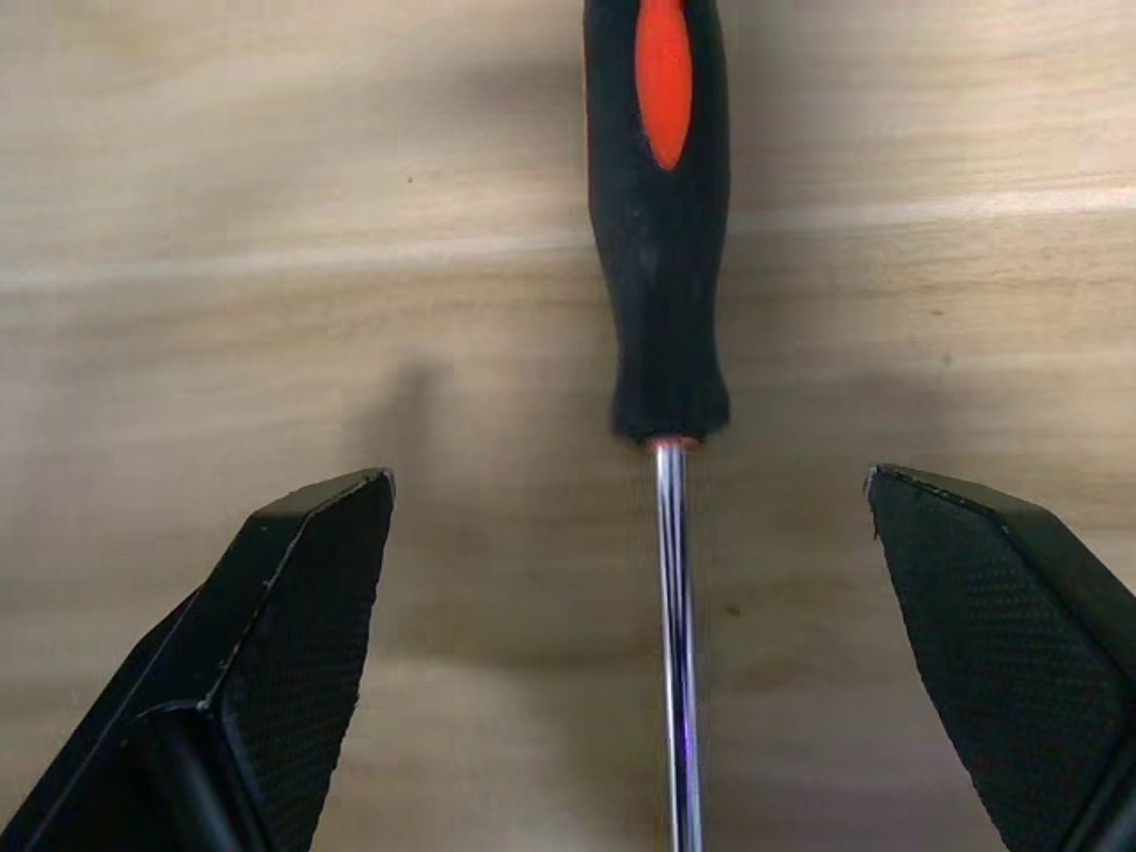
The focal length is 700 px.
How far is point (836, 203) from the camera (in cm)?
12.7
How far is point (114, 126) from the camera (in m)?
0.141
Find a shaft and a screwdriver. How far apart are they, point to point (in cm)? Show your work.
Shaft: at (668, 453), depth ≈ 11.7 cm
Screwdriver: at (657, 105), depth ≈ 10.8 cm
Difference across the image ≈ 5.4 cm
Depth difference = 11.7 - 10.8 = 0.9 cm
Distance = sqrt(difference across the image^2 + depth difference^2) = sqrt(5.4^2 + 0.9^2) = 5.5 cm
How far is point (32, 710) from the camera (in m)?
0.123
